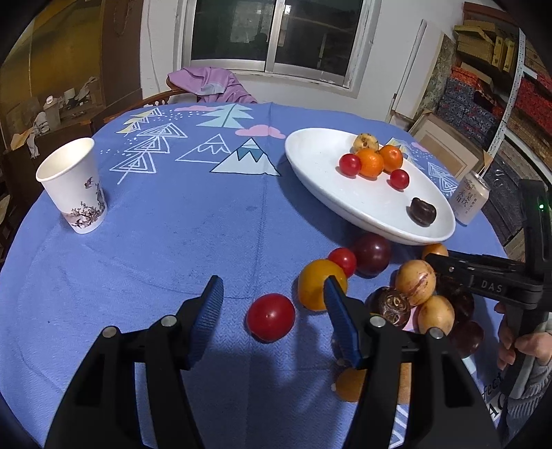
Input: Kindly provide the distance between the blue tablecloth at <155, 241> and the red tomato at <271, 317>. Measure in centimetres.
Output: 12.7
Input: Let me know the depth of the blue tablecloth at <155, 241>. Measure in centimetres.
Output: 17.5
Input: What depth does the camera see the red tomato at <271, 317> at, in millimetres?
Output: 121
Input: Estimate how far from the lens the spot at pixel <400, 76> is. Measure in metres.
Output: 0.964
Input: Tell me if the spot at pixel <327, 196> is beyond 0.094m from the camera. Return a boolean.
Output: True
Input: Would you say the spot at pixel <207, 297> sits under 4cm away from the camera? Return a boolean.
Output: False
